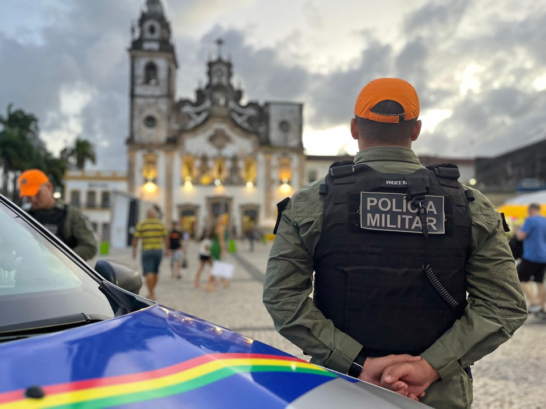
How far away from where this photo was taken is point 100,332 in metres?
1.22

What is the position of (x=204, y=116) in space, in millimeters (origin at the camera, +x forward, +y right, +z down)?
(45656, -6760, -8668)

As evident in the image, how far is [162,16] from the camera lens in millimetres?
43500

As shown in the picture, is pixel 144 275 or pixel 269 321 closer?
pixel 269 321

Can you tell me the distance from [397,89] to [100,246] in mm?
21547

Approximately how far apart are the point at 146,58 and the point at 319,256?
147 ft

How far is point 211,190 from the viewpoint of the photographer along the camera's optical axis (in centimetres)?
4241

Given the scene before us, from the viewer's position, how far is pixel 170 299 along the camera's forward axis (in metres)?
8.72

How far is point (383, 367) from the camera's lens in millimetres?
1531

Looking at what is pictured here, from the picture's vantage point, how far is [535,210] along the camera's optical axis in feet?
22.8

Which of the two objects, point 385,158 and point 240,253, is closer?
point 385,158

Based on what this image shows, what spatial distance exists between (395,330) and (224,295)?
25.8 feet

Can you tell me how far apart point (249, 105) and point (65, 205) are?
4400 centimetres

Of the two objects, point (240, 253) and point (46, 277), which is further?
point (240, 253)

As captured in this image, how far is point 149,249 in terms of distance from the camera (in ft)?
26.7

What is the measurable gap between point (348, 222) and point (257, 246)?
107 ft

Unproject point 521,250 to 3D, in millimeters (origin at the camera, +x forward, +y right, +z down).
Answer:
(6727, 3616, 665)

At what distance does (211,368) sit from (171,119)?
144 feet

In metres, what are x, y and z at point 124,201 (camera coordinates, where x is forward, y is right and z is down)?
(22.69, -7.26, -0.13)

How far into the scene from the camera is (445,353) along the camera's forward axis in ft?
5.07

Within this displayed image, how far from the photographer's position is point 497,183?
4466cm

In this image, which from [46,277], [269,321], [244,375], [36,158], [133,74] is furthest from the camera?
[133,74]

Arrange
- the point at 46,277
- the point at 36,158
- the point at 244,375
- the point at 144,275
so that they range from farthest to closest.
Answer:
1. the point at 36,158
2. the point at 144,275
3. the point at 46,277
4. the point at 244,375
